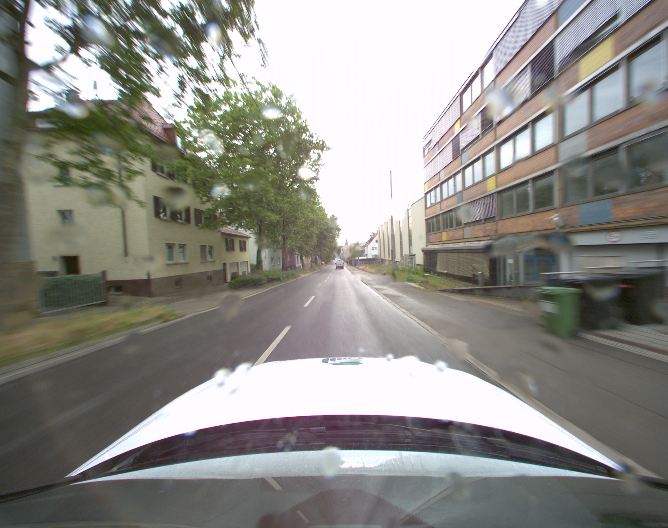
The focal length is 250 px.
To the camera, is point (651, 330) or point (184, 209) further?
point (184, 209)

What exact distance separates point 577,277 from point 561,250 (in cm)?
1057

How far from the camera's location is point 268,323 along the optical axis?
260 inches

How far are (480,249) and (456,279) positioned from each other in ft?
16.8

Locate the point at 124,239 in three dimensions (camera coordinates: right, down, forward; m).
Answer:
(-12.93, -1.38, 15.06)

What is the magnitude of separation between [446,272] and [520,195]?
10092 mm

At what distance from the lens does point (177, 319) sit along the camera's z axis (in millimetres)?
7008

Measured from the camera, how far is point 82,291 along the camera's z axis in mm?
11807

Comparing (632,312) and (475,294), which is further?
(475,294)

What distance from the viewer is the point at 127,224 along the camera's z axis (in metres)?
15.1

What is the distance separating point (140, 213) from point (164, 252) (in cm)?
270

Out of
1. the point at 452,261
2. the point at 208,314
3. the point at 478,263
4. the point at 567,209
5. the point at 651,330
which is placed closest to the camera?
the point at 651,330

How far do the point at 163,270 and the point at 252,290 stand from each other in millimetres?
6283

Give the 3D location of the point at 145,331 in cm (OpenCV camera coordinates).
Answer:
(-447, 158, 580)

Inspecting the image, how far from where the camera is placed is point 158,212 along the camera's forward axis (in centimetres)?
1599

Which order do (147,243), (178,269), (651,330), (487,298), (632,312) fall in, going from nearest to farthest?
(651,330) < (632,312) < (487,298) < (147,243) < (178,269)

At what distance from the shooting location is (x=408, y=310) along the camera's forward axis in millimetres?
7922

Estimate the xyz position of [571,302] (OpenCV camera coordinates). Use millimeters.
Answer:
(4396, 752, 4720)

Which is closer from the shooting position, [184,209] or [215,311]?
[215,311]

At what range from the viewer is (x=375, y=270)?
109 feet

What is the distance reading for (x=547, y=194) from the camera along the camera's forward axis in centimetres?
1788

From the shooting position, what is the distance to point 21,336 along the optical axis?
176 inches

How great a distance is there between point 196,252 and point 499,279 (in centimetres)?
2340
